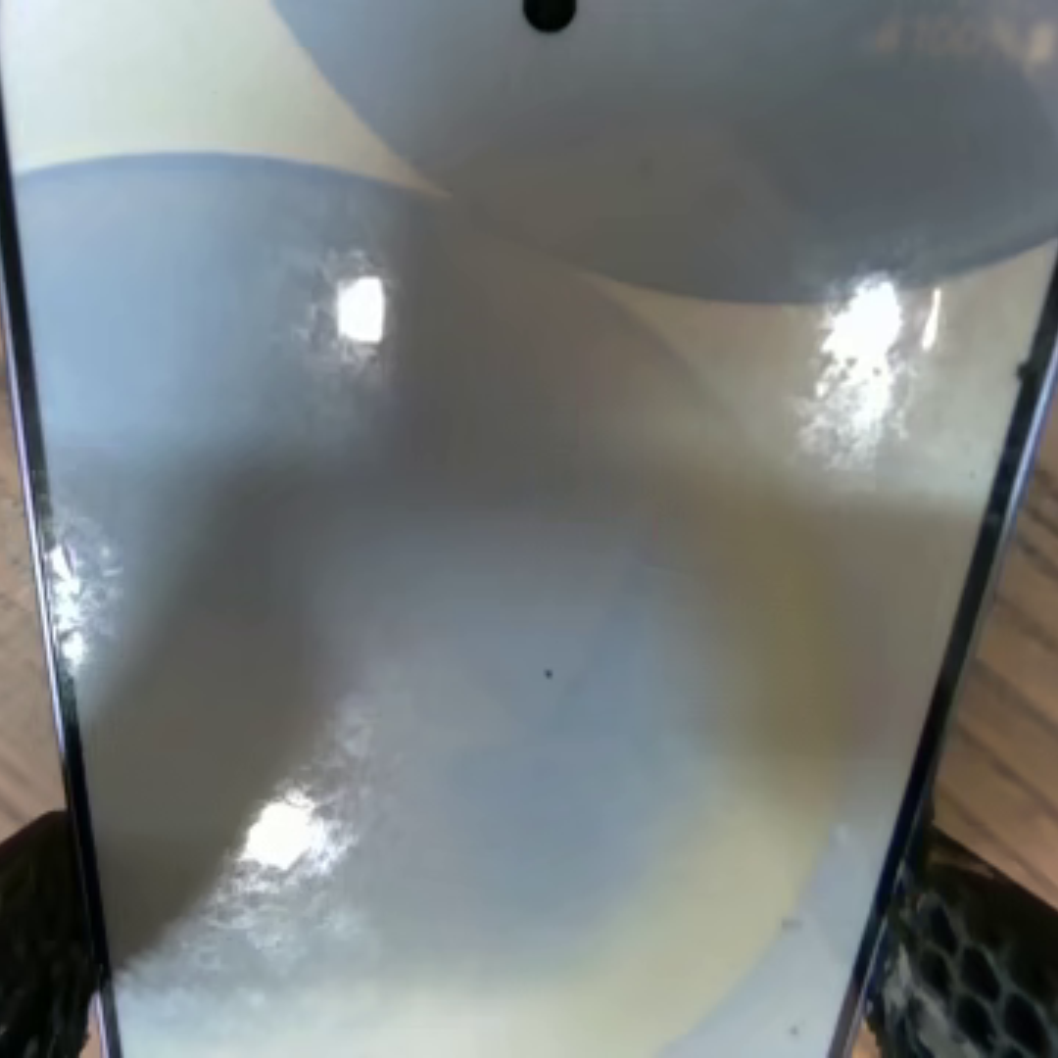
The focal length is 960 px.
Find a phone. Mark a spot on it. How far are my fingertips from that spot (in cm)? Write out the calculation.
Where the fingertips would meet: pixel (493, 869), depth ≈ 9.5 cm
Phone: pixel (542, 298), depth ≈ 7.0 cm
Forward = object depth - fingertip depth = 7.0 - 9.5 = -2.5 cm
Right of the fingertips ≈ 0.4 cm
Down from the fingertips ≈ -5.1 cm
Distance = sqrt(forward^2 + right^2 + down^2) = sqrt((-2.5)^2 + 0.4^2 + (-5.1)^2) = 5.7 cm
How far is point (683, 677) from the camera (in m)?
0.080
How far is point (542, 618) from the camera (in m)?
0.079
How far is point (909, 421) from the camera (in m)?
0.073
